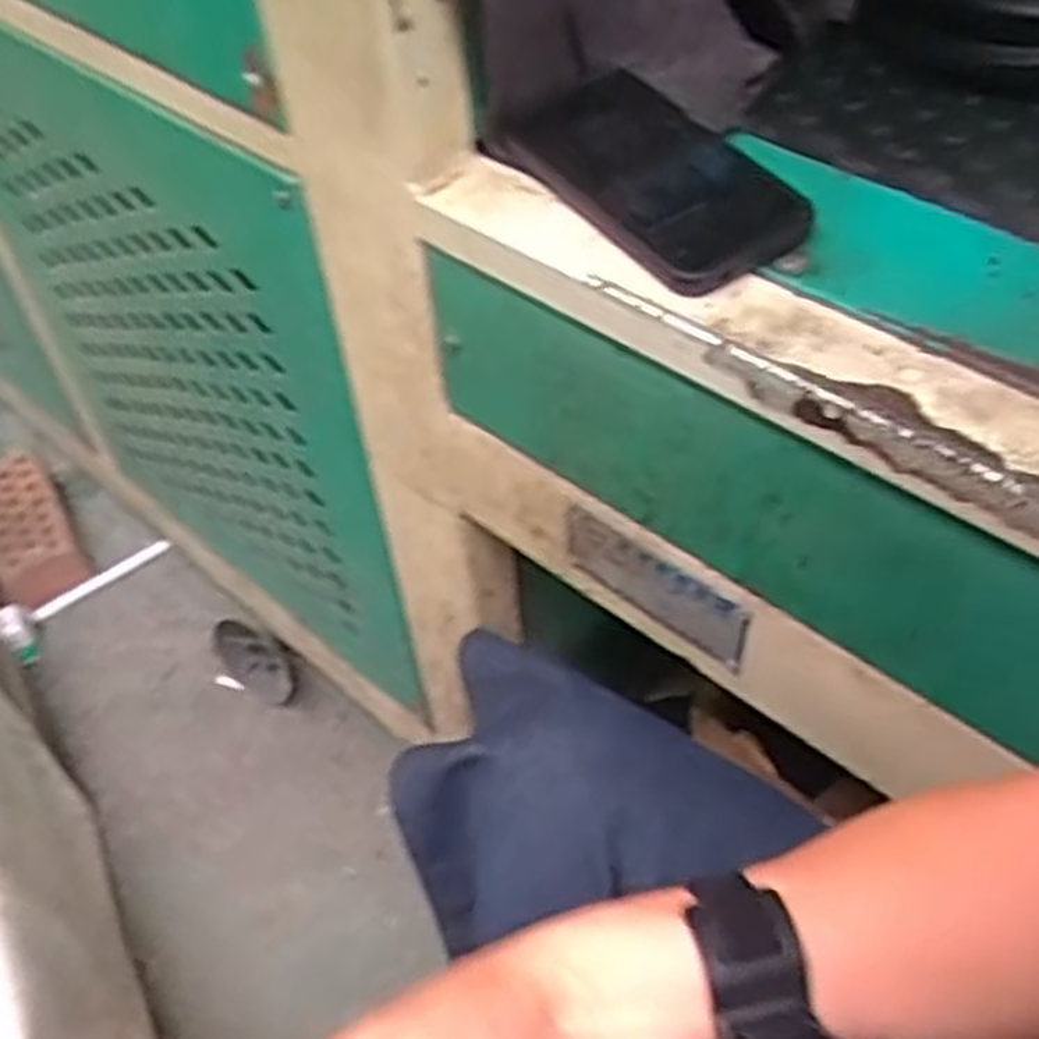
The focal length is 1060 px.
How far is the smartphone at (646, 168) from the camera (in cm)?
53.5
